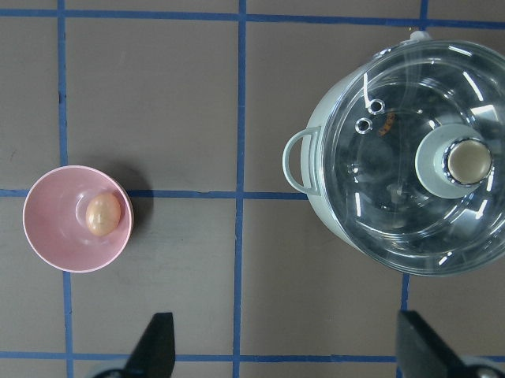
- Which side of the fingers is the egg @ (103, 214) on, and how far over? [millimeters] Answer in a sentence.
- The side-to-side move that centers the gripper on the egg @ (103, 214) is 207 mm left.
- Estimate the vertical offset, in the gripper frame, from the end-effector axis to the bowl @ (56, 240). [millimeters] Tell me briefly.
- It's 42 mm down in the gripper's frame.
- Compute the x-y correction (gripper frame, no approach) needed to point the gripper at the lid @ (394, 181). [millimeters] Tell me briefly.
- The gripper should go 164 mm right and 37 mm up.
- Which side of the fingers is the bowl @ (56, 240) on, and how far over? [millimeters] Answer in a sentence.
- The side-to-side move that centers the gripper on the bowl @ (56, 240) is 272 mm left.
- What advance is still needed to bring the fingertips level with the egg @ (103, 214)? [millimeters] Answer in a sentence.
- Along the tool axis, the egg @ (103, 214) sits beyond the tool tip by 311 mm.
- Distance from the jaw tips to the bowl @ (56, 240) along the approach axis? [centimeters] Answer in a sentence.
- Along the gripper's pointing direction, the bowl @ (56, 240) lies ahead of the fingertips by 31.5 cm.
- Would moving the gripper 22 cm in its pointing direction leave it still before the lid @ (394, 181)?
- yes
